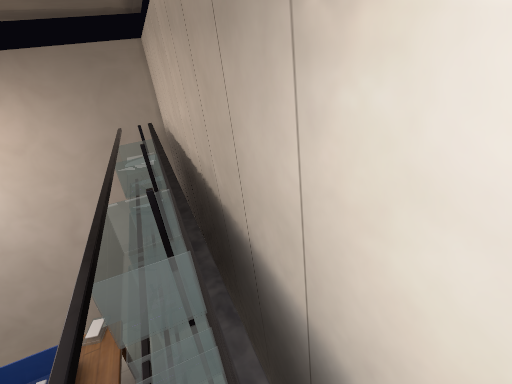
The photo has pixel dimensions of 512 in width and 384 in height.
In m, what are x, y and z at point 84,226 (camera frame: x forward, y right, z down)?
(2.961, -1.881, 0.378)

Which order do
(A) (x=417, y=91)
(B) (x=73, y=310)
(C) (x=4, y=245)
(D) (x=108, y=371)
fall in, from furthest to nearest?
1. (C) (x=4, y=245)
2. (D) (x=108, y=371)
3. (B) (x=73, y=310)
4. (A) (x=417, y=91)

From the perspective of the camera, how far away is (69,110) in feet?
8.332

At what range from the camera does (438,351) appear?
240mm

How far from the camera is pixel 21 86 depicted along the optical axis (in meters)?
2.346

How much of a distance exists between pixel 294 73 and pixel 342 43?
0.091 m

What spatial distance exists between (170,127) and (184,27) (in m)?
1.504

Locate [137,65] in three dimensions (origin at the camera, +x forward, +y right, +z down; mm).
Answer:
(2624, -1151, -1229)

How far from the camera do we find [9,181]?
2.554m

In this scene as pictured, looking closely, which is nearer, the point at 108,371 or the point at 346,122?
the point at 346,122

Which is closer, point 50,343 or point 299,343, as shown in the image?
point 299,343

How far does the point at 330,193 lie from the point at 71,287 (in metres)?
3.766

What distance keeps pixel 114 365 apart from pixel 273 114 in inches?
107.35

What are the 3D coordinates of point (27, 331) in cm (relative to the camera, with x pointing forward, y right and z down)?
(312.7, -264.6, 161.6)

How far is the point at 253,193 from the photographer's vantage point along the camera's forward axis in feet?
2.027

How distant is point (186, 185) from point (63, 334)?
1861mm

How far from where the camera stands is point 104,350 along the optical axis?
7.912 ft

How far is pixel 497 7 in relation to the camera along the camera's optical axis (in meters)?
0.141

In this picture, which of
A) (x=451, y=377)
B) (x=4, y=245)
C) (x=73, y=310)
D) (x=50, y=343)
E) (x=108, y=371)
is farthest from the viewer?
(x=50, y=343)

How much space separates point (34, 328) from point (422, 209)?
4295 mm

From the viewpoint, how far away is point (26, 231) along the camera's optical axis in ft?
9.049

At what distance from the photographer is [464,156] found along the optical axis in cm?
17.6

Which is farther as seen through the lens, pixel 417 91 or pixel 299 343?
pixel 299 343
